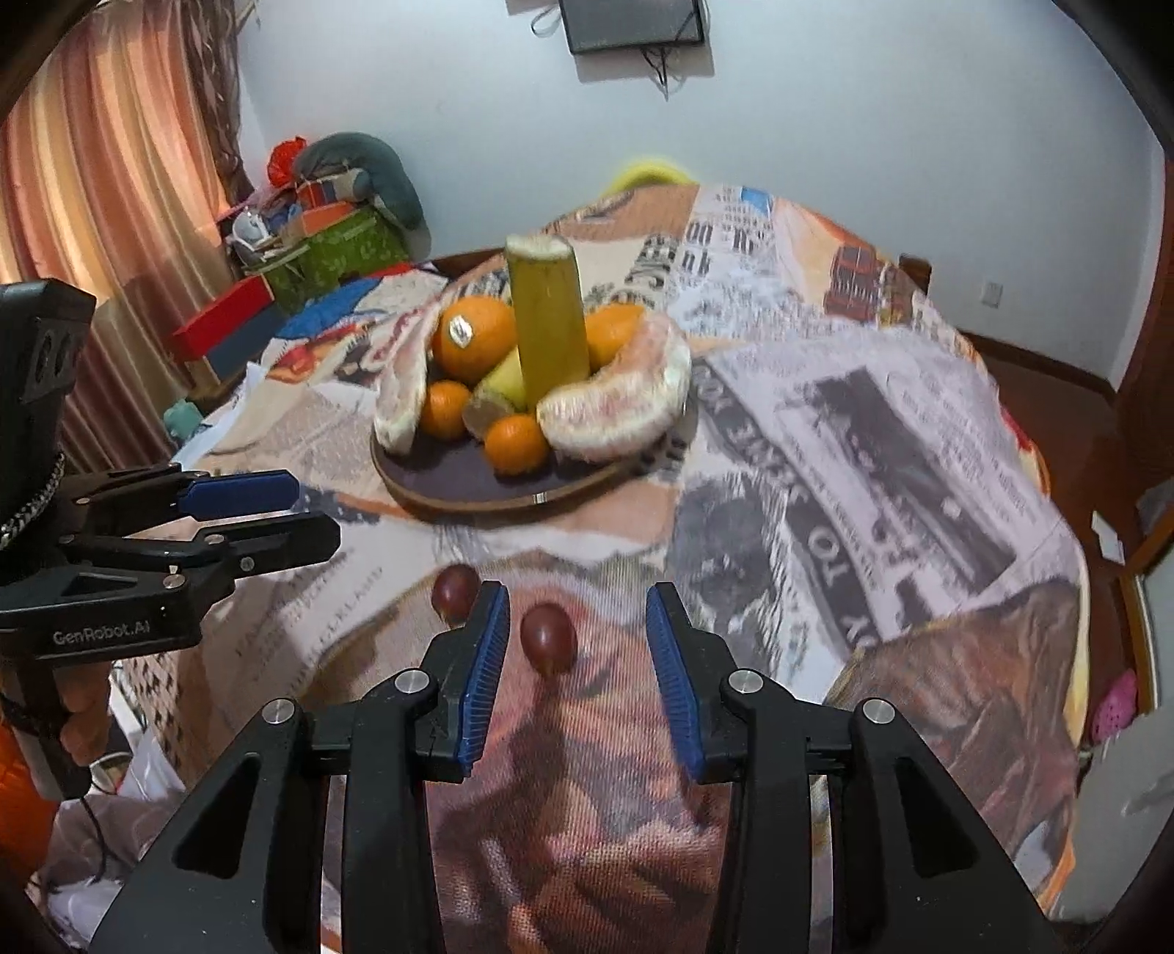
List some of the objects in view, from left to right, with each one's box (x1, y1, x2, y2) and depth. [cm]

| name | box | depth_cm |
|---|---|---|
| red box | [171, 275, 274, 362] | 87.0 |
| brown round plate | [371, 433, 632, 514] | 24.5 |
| peeled pomelo segment | [373, 305, 440, 455] | 25.3 |
| orange fruit | [419, 380, 471, 441] | 25.5 |
| dark red grape | [431, 564, 481, 626] | 18.0 |
| orange fruit | [432, 296, 517, 387] | 27.5 |
| orange fruit | [484, 414, 550, 476] | 22.2 |
| green cylindrical fruit piece | [505, 234, 591, 410] | 19.9 |
| dark red grape | [520, 602, 577, 677] | 15.7 |
| peeled pomelo segment | [536, 311, 691, 462] | 21.3 |
| orange fruit | [585, 303, 646, 373] | 25.2 |
| yellow chair | [604, 159, 696, 197] | 116.0 |

